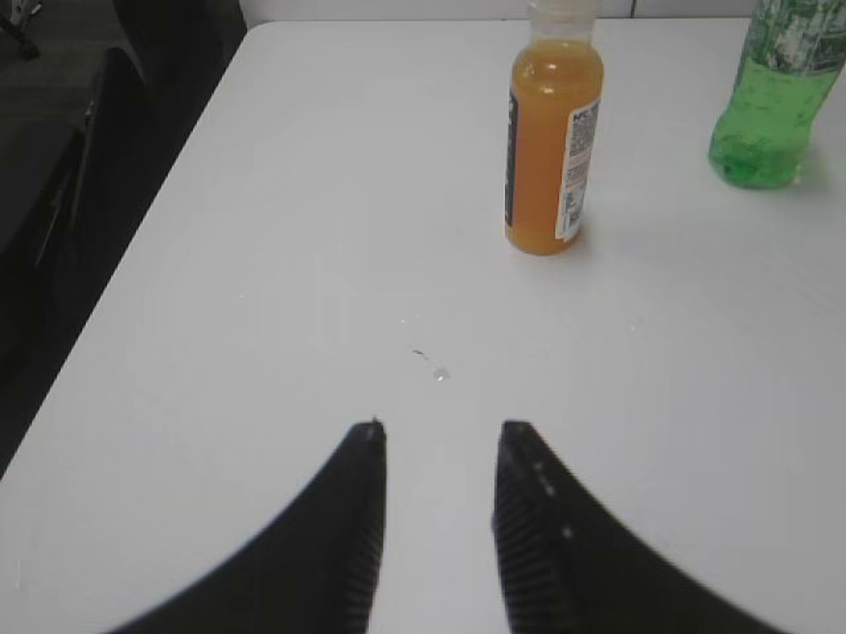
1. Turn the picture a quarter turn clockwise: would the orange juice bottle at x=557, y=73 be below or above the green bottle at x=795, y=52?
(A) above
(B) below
A
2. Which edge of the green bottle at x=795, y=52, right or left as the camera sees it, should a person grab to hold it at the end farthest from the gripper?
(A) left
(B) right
B
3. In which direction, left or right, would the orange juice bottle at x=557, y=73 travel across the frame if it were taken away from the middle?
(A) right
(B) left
A
